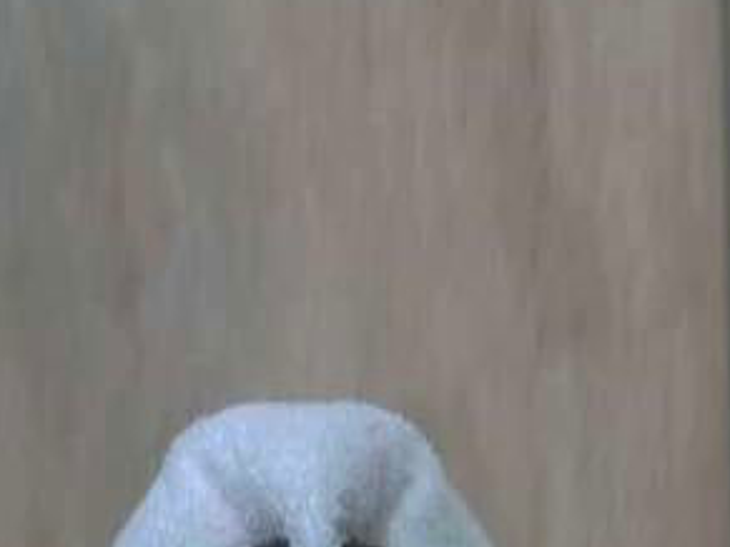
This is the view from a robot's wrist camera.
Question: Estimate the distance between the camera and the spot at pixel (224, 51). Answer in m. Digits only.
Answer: 0.290

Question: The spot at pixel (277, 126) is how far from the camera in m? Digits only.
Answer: 0.299

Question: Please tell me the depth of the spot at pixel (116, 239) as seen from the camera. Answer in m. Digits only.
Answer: 0.292

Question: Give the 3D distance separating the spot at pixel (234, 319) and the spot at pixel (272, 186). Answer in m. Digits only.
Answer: 0.041

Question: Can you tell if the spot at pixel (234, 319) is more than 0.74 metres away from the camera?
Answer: No

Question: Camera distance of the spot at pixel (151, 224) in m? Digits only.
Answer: 0.295

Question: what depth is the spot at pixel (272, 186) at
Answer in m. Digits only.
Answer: 0.304

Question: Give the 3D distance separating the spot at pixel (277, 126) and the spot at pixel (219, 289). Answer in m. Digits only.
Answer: 0.051

